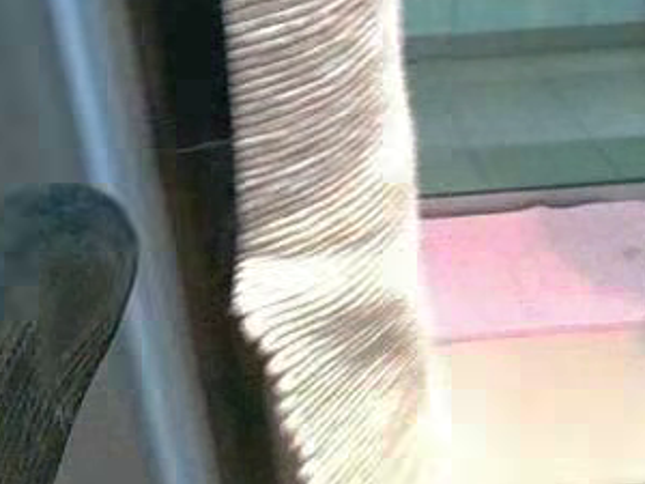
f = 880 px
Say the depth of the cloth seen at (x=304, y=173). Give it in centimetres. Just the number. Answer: 12.2
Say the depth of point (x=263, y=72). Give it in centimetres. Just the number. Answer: 11.1
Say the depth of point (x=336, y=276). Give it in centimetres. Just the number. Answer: 13.2
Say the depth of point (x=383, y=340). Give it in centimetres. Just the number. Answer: 14.3
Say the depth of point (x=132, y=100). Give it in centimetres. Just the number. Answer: 12.7
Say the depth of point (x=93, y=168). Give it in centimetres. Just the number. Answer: 13.2
